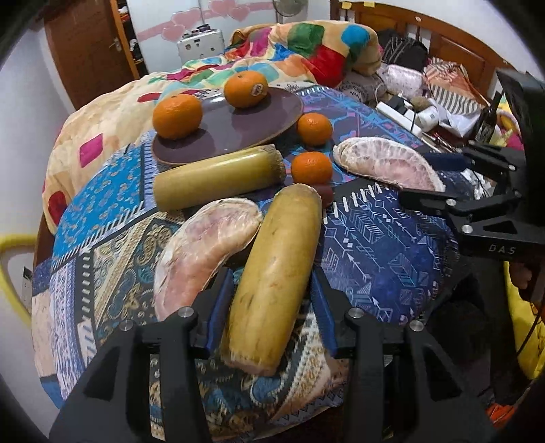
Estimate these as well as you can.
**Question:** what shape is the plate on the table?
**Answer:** it's round, like a flat disc with a raised rim.

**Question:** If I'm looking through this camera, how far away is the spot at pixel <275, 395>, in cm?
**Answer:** 8.6

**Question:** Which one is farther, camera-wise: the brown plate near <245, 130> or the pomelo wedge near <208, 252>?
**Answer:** brown plate

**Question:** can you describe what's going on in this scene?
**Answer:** a black gripper is reaching over a cloth-covered table with fruit-like items and a dark plate on it. another black robot gripper comes in from the right, near a pale wedge. behind the table there's a colorful blanket and a cluttered wooden piece of furniture.

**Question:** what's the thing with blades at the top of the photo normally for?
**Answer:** blowing air to cool people

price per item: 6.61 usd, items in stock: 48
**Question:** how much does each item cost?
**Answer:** 6.61 usd

